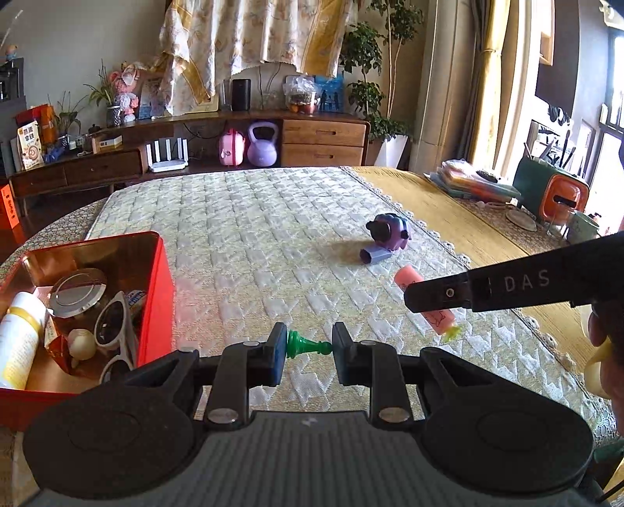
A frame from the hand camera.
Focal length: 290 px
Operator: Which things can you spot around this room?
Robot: Red box, sunglasses, white bottle, pink cylinder, purple toy-like object, kettlebell, plants, curtains, toaster, wooden sideboard.
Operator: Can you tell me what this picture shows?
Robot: A black gripper holds a small green object above a table with a pale patterned cloth, in a home with a wooden sideboard, plants and curtains behind.
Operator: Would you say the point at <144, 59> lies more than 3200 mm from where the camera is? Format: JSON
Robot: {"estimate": false}
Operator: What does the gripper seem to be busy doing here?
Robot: It seems to be picking up or moving a small green object over the table.
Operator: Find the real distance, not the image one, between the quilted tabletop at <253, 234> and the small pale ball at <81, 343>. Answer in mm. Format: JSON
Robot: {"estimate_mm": 258}
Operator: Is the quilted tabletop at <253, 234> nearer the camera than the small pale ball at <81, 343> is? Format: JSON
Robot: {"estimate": false}
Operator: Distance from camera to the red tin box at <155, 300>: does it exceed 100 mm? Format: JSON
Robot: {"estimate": true}
